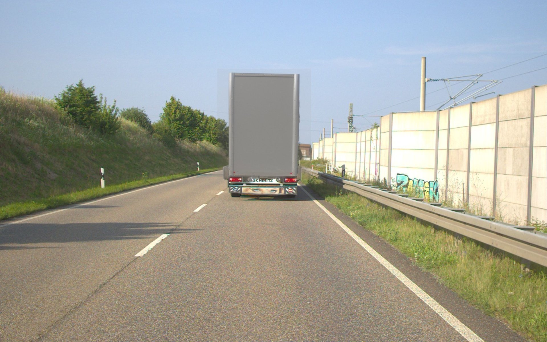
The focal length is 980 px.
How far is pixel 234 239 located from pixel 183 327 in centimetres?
918

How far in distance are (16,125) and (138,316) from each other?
37966mm

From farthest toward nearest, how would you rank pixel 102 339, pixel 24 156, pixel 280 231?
pixel 24 156
pixel 280 231
pixel 102 339

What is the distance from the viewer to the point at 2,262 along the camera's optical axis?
549 inches

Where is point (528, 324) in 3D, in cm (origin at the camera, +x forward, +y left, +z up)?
(863, -227, -137)

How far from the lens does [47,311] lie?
31.5 ft

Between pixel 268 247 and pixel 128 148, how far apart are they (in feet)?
195

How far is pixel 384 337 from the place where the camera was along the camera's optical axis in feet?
27.1

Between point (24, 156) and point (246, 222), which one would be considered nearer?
point (246, 222)

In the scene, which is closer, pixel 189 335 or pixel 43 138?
pixel 189 335

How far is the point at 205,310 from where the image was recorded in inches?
381

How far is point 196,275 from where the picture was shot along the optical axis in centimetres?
1254

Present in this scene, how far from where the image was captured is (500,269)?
11.0m

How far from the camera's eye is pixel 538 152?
3340cm

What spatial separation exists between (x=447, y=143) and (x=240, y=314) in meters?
42.5

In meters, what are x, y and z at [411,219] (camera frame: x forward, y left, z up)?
(20.94, -3.01, -1.11)

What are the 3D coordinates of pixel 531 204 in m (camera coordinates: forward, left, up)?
(33.96, -9.05, -1.27)

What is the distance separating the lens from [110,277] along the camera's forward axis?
40.2 feet

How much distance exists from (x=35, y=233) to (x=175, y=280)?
24.8 ft

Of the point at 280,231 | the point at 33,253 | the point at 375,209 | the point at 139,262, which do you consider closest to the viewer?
the point at 139,262

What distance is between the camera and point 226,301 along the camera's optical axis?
10305mm

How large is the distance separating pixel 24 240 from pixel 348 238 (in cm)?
587

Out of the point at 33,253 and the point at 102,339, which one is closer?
the point at 102,339
